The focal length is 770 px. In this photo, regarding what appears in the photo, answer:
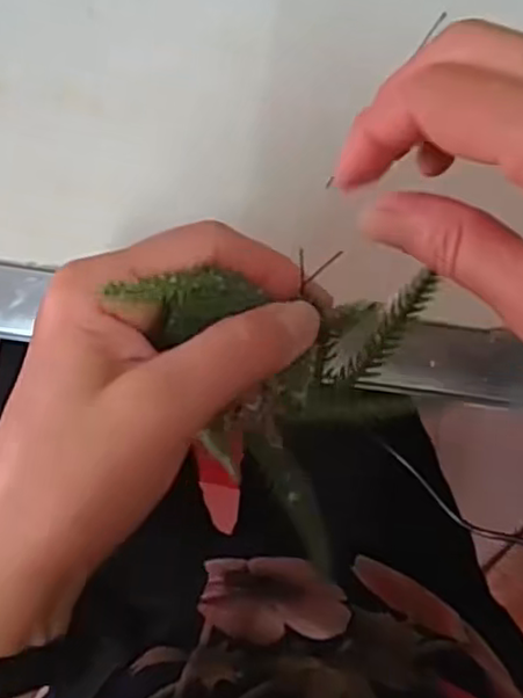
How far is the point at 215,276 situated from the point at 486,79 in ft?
0.323

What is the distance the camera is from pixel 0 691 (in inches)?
9.75

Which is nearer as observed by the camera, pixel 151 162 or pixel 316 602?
pixel 151 162

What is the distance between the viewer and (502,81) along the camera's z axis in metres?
0.182

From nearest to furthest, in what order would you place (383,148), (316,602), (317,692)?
(383,148)
(317,692)
(316,602)

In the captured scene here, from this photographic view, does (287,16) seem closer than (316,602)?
Yes

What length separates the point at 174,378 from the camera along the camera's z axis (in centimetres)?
21.3

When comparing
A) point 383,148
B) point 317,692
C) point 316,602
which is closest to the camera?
point 383,148

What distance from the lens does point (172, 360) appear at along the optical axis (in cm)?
21.3

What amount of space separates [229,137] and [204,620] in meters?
0.228

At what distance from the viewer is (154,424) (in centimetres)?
21.0

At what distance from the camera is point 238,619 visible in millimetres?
384

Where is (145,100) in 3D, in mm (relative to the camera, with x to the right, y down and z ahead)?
(-52, -112, 335)

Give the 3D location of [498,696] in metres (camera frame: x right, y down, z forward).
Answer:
(0.115, 0.167, 0.392)

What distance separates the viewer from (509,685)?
1.315 ft

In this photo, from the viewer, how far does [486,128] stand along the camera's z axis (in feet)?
0.605

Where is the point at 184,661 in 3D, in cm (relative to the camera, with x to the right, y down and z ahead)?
(-3.4, 13.6, 35.5)

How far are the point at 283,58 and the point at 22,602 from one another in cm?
24.1

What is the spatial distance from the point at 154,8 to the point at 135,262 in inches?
6.57

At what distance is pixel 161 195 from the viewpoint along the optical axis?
0.336m

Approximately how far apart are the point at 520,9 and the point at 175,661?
33.5 centimetres

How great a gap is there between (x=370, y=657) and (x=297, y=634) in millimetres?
37
